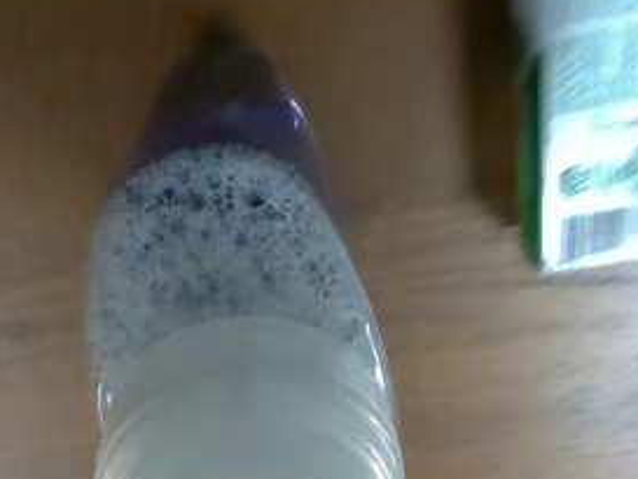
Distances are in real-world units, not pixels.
* **point (211, 82)–point (597, 281) distance:** 13.7 centimetres
* **measured distance point (552, 328) to point (569, 332):** 0.6 centimetres
* **estimated depth of point (428, 146):** 22.4 centimetres
* **lens-to-point (19, 445) distance:** 25.4 centimetres
